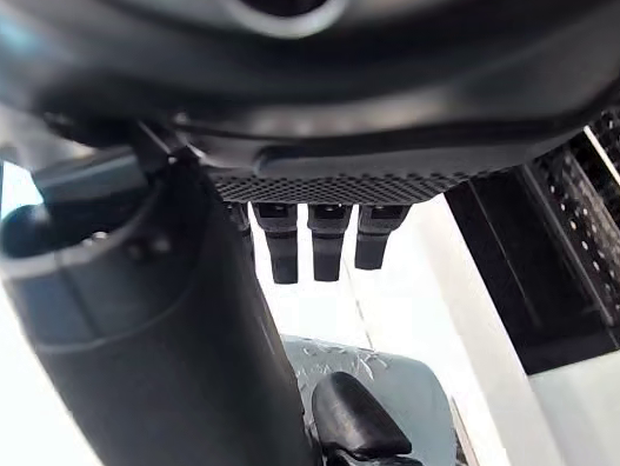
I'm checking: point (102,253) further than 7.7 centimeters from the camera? No.
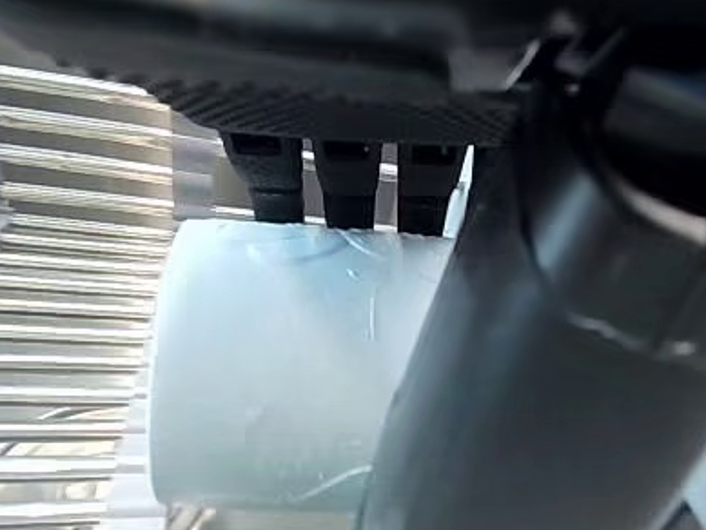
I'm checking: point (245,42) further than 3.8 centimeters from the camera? Yes.
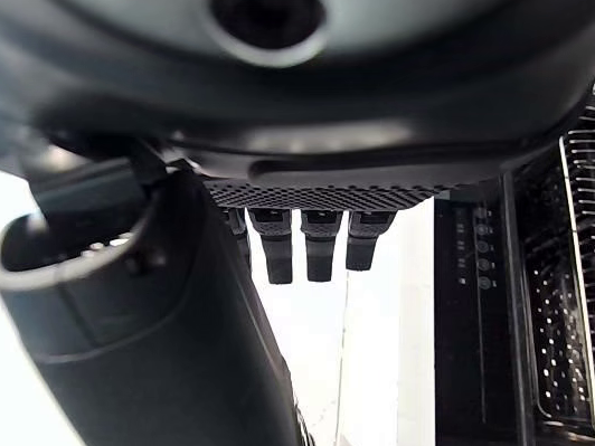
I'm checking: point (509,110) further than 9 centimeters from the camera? No.
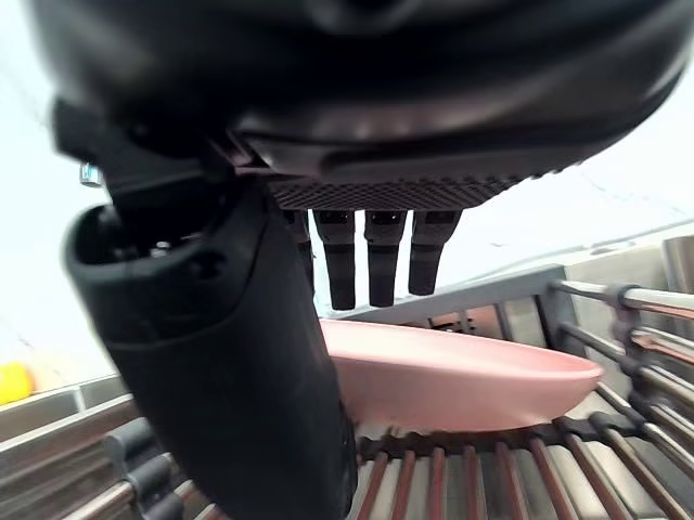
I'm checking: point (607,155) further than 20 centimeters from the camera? Yes.
